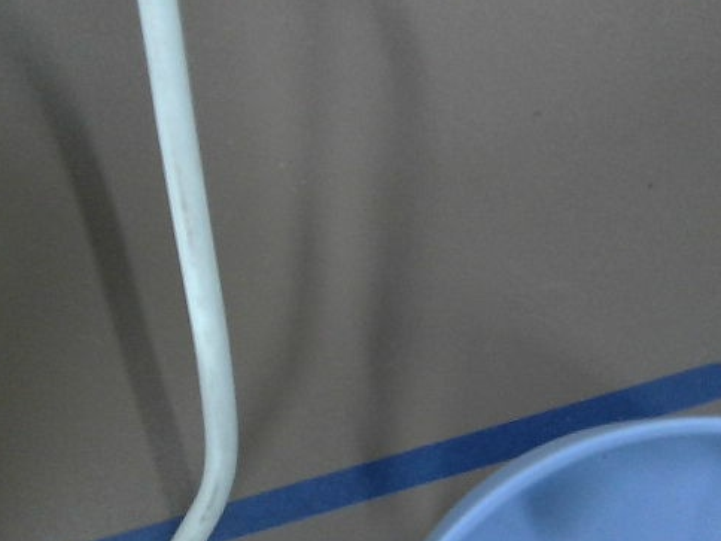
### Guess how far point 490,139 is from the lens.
Its depth is about 7.2 inches.

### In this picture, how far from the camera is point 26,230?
Roughly 7.1 inches from the viewpoint.

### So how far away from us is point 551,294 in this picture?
Maybe 7.2 inches.

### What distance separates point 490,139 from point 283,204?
About 2.2 inches apart.

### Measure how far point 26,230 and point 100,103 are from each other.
1.5 inches or so.

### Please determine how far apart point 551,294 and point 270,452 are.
It's about 3.3 inches.

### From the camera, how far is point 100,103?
It's roughly 7.1 inches from the lens.

